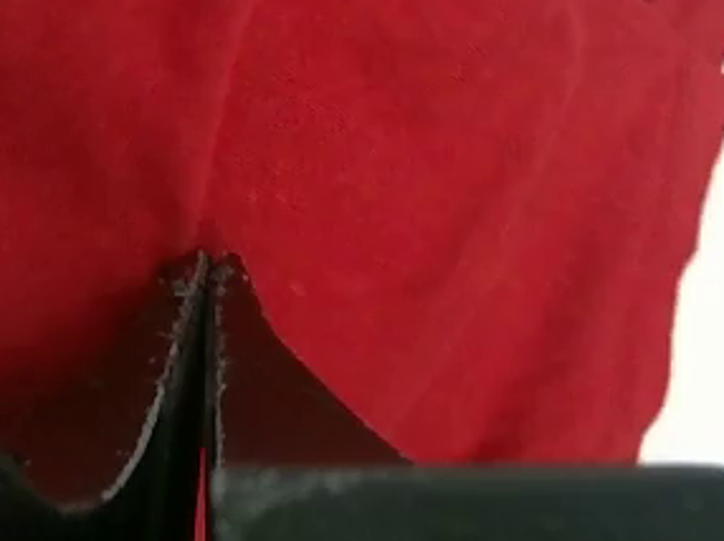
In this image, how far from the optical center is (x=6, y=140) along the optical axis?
0.11 metres

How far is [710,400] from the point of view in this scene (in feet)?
1.16

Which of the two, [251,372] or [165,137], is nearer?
[251,372]

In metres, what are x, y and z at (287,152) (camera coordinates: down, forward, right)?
(-0.018, 0.154, -0.012)

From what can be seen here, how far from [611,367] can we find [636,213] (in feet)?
0.12

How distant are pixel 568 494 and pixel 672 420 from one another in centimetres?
30.9

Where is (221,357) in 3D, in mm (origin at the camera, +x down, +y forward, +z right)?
(9, 103, -15)

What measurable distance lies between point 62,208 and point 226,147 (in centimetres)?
3.1

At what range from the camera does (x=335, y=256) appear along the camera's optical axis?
0.550 ft

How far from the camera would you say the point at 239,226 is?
15.0 cm

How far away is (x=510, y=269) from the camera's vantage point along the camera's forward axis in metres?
0.21

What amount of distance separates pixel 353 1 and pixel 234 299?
59mm

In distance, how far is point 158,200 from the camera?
130 mm

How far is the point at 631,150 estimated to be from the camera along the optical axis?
0.752ft

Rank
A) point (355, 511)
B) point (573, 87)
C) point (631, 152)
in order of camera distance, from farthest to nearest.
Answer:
1. point (631, 152)
2. point (573, 87)
3. point (355, 511)

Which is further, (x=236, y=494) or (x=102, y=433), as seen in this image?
(x=102, y=433)

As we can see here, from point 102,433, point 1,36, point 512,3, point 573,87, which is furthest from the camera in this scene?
point 573,87

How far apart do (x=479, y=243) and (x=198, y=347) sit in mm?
92

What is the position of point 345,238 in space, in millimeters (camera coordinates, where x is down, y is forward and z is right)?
(-6, 169, -3)

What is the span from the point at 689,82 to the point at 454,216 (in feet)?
0.31

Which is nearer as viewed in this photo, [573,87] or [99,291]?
[99,291]

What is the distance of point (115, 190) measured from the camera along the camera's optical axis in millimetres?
125

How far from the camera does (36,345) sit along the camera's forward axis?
12.4cm
